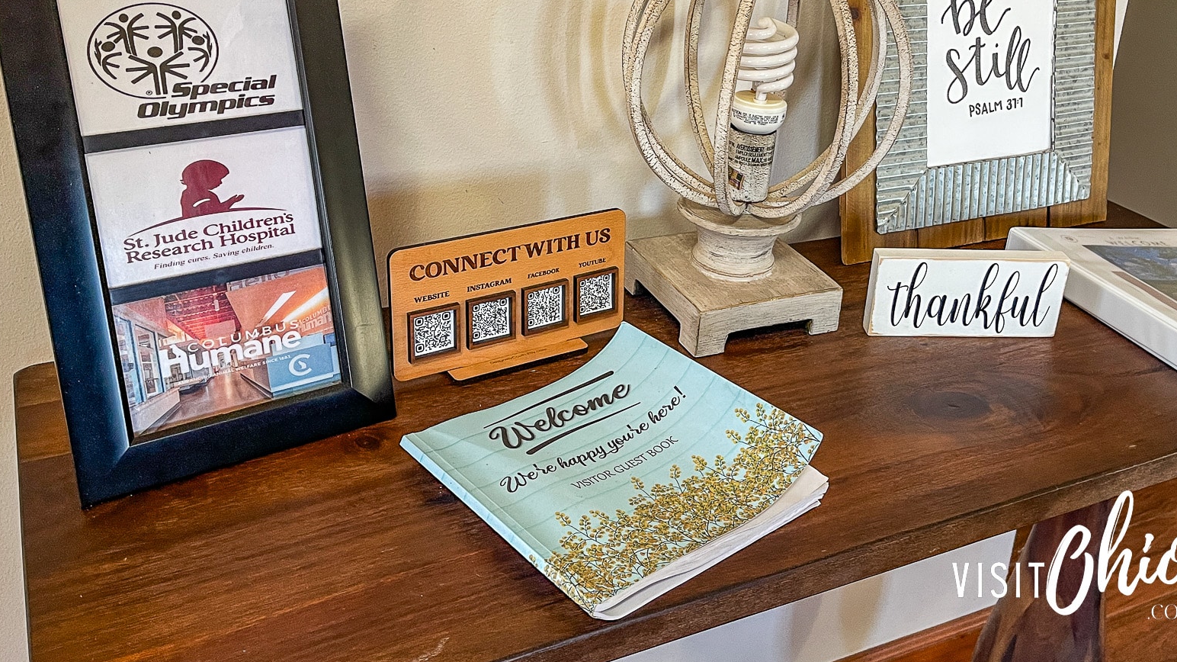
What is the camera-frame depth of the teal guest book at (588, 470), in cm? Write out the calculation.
Edges: (402, 440), (824, 491)
True size parallel to the image plane: about 29.2 cm
Apparent size = sqrt((824 - 402)^2 + (491 - 440)^2) = 425 px
Focal length: about 1030 px
Depth = focal length * true size / apparent size = 1030 * 29.2 / 425 = 70.8 cm
